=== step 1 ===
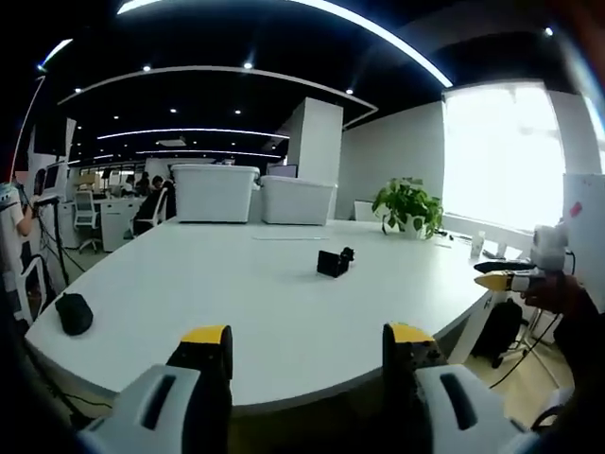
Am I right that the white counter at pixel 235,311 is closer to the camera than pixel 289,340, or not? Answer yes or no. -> No
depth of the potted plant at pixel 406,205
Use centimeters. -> ~93.8 cm
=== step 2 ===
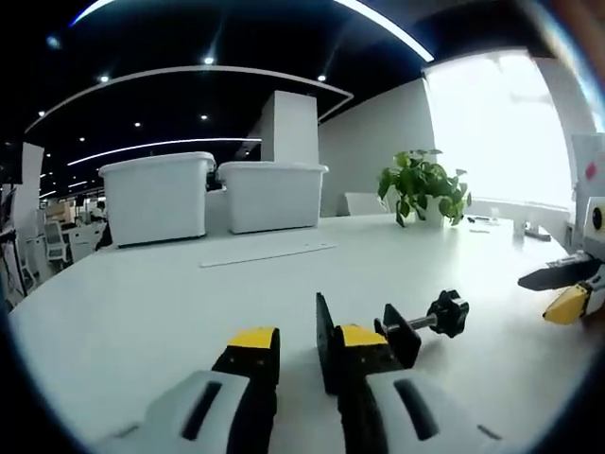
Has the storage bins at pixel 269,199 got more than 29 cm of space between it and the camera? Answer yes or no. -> Yes
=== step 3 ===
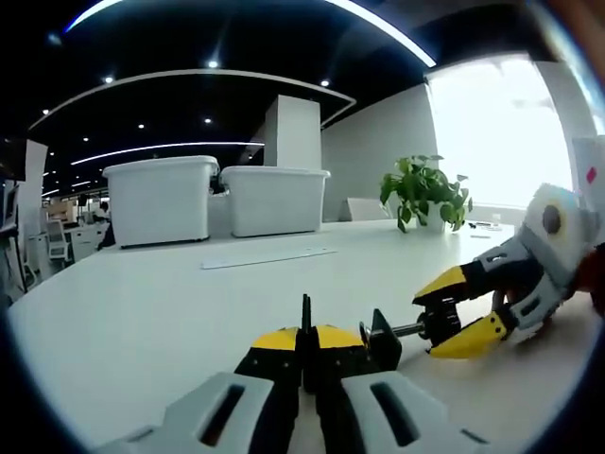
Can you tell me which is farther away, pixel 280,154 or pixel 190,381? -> Pixel 280,154
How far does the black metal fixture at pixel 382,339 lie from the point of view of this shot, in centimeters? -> ~9.7 cm
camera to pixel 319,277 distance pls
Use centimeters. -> ~30.0 cm
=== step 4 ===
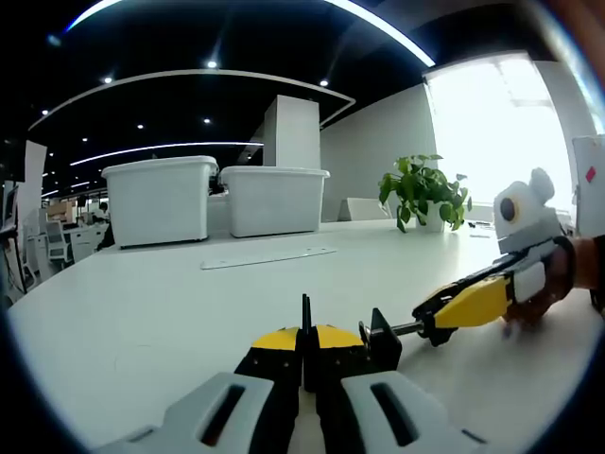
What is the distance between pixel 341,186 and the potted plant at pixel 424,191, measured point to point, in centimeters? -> ~327.1 cm
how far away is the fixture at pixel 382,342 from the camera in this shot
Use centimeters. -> ~9.0 cm
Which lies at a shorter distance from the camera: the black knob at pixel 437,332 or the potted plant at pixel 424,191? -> The black knob
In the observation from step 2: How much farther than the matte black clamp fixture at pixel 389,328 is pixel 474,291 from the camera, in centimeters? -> ~7.2 cm
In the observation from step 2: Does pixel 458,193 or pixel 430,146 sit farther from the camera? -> Pixel 430,146
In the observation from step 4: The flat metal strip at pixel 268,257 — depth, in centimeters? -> ~41.6 cm
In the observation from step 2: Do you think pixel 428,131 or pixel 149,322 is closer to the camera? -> Pixel 149,322
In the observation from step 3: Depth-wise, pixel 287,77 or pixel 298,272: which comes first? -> Pixel 298,272
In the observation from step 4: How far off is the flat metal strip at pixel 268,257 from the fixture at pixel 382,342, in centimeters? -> ~34.9 cm
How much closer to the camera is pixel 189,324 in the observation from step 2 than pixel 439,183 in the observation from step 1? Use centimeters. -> 208.5 cm
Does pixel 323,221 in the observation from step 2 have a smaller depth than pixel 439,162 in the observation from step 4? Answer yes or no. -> Yes
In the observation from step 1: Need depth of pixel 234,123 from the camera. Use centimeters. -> ~435.3 cm
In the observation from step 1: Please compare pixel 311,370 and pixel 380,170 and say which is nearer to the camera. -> Pixel 311,370
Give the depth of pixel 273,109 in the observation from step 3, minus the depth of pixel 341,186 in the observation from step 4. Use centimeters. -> -102.4 cm
